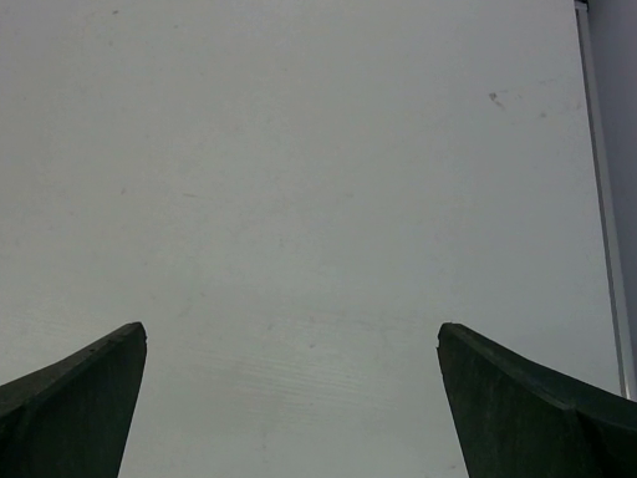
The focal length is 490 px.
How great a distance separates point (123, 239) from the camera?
42.7cm

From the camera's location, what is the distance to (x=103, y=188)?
0.446 metres

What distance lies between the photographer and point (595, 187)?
509 mm

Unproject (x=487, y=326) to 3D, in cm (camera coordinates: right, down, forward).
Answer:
(14.7, 7.7, 43.2)

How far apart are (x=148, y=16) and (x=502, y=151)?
410 mm

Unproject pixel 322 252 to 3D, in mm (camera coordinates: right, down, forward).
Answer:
(3, 12, 443)

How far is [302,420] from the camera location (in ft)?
1.257

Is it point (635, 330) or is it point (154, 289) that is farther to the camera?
point (635, 330)

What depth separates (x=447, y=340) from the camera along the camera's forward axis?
0.143 m

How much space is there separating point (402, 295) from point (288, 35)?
12.57 inches

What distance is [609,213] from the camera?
0.504 meters

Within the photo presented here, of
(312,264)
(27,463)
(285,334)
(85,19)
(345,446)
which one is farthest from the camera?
(85,19)

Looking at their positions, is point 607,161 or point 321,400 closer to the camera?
point 321,400

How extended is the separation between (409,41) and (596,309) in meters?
0.345

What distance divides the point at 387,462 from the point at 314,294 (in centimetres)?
14.7

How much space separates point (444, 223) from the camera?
470mm

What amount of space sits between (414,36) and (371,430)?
1.419 feet

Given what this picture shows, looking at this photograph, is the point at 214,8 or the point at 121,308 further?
the point at 214,8

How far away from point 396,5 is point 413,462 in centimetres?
49.8

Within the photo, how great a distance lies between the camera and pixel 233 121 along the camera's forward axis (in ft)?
1.620

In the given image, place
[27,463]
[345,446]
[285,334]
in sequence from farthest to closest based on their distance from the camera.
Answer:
[285,334], [345,446], [27,463]

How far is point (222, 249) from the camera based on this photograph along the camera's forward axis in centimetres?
43.4

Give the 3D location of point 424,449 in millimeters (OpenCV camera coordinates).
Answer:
(84, 168, 385)
